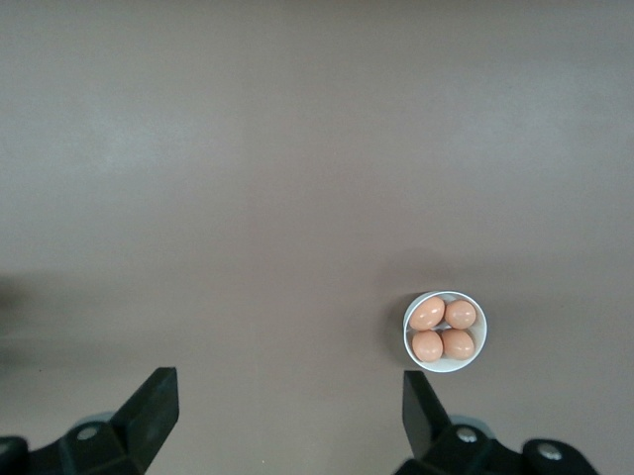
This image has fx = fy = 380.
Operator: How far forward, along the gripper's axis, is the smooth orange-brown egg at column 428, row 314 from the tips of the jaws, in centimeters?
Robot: 36.3 centimeters.
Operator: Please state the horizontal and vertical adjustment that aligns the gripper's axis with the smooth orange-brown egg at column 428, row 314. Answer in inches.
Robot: Right 6.6 inches; down 3.5 inches.
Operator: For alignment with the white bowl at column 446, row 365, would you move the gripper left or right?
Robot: Right.
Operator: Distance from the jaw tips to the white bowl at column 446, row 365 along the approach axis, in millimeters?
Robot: 361 millimeters.
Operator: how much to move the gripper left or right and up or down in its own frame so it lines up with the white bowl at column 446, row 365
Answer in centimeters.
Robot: Right 19.4 centimeters; down 16.3 centimeters.
